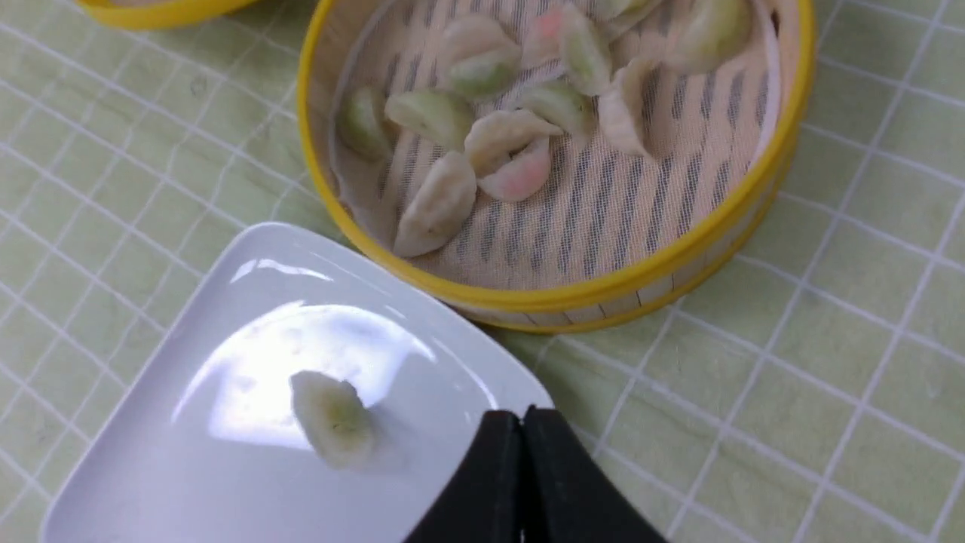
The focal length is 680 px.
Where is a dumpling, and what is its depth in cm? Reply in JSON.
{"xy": [440, 208], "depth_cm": 36.5}
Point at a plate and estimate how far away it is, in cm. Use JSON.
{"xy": [202, 472], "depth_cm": 39.9}
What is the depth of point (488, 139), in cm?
36.0
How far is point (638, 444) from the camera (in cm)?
34.2
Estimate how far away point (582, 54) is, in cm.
36.3
